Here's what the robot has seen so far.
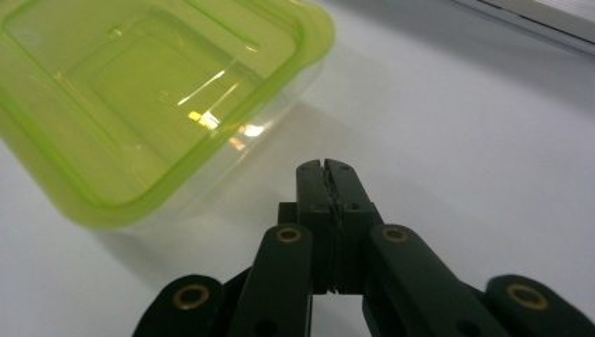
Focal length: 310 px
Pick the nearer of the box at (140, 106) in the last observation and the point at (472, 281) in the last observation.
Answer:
the point at (472, 281) in the last observation
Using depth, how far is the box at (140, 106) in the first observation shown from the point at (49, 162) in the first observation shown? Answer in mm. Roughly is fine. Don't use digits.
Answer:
fifty-three millimetres
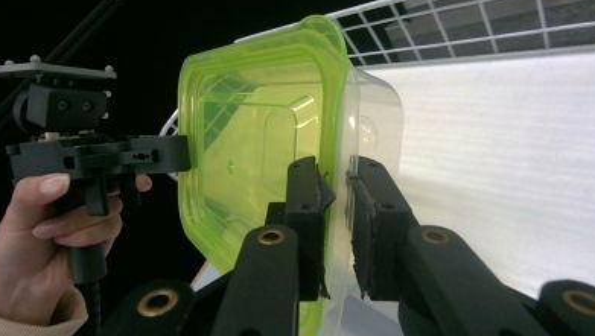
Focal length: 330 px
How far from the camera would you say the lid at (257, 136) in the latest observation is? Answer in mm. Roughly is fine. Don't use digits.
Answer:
one hundred ninety-five millimetres
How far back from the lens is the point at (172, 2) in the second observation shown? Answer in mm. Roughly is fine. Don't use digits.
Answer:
nine hundred forty-four millimetres
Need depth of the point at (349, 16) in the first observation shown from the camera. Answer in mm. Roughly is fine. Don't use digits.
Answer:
one hundred eighty-three millimetres
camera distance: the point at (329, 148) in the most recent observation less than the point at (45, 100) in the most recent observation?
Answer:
yes
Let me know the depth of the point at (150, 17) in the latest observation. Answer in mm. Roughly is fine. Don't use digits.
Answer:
nine hundred thirty-four millimetres
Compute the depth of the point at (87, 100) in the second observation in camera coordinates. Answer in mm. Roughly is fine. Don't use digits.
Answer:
two hundred sixty-five millimetres
